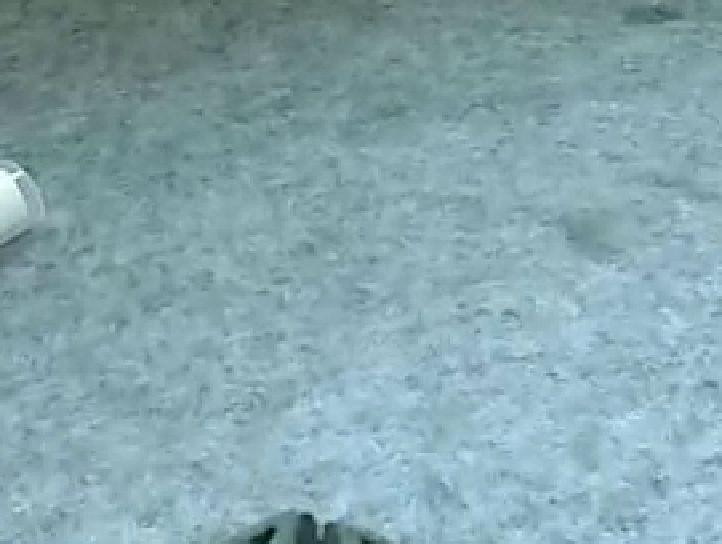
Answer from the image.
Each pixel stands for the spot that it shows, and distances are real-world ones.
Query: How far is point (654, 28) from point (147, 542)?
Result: Approximately 22.9 cm.
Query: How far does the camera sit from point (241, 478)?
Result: Approximately 24.7 cm.
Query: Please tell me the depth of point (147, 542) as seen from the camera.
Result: Approximately 23.6 cm.
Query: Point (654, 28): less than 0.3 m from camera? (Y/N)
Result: N.
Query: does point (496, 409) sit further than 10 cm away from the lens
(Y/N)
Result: Y.
